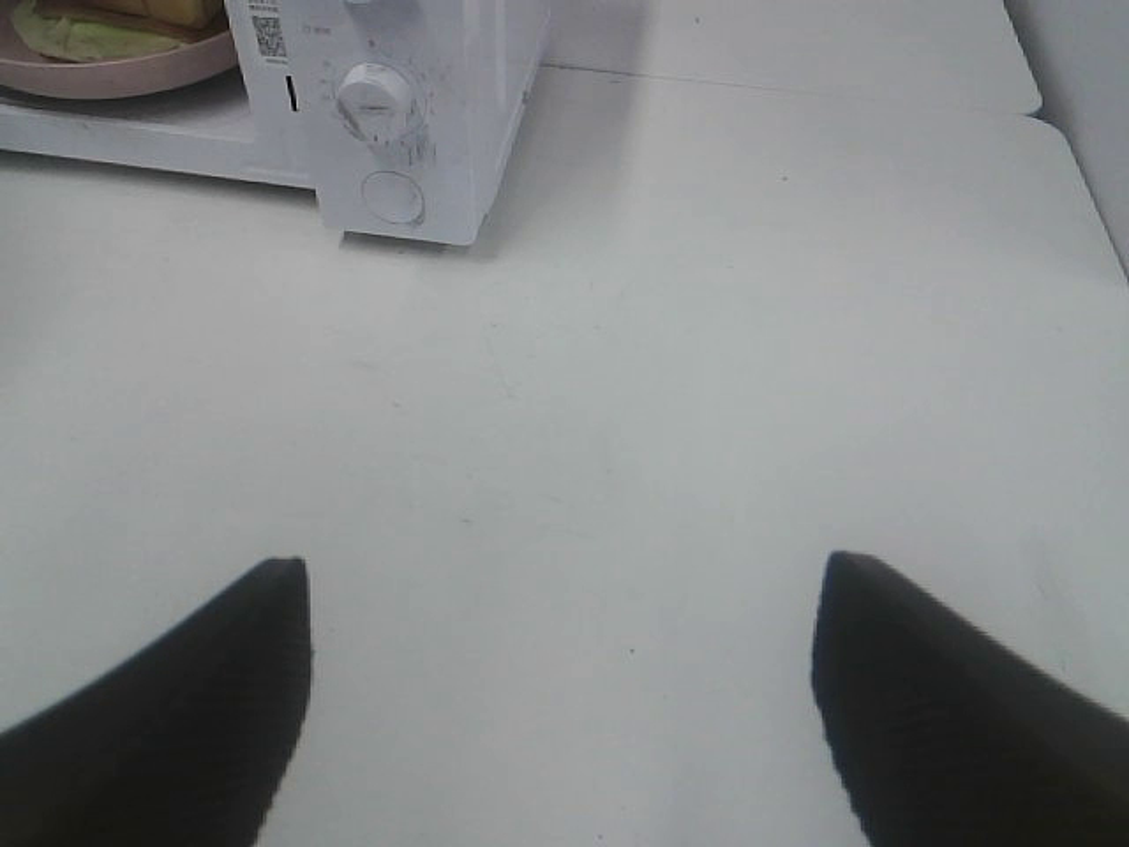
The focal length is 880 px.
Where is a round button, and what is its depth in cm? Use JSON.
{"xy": [394, 198], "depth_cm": 50.1}
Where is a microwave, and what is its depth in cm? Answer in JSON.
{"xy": [378, 104], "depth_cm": 43.9}
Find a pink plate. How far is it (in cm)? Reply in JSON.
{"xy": [29, 71], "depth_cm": 51.4}
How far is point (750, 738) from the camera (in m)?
0.35
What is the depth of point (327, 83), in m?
0.45
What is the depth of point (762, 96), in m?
0.67
